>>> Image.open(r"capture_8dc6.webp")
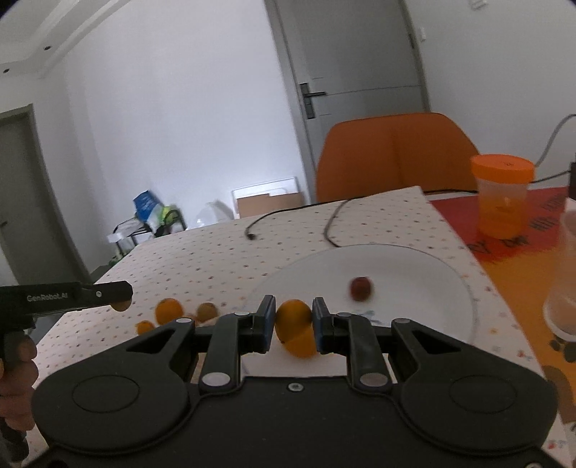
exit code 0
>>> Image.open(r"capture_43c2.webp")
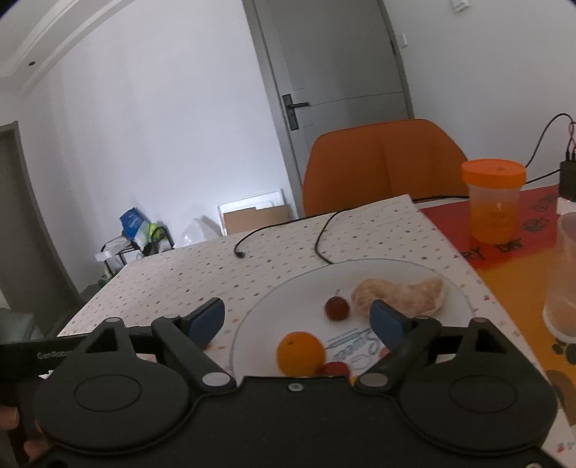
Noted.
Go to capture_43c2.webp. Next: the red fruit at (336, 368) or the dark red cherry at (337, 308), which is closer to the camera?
The red fruit.

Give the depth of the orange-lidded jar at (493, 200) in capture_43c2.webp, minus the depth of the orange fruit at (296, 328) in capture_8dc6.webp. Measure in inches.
6.5 in.

